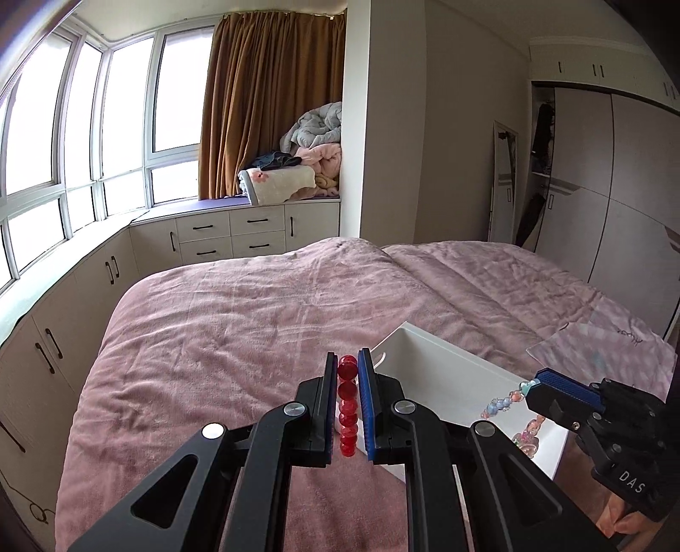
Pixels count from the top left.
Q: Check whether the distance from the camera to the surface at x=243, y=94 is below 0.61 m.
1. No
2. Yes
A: 1
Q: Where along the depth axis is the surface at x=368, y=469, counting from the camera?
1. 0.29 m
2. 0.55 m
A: 1
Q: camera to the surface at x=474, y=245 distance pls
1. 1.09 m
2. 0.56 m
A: 1
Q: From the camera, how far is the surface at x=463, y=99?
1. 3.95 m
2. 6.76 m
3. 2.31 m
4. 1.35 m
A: 4
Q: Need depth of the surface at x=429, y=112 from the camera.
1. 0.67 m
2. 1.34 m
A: 2
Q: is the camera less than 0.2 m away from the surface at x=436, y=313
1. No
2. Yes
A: 1
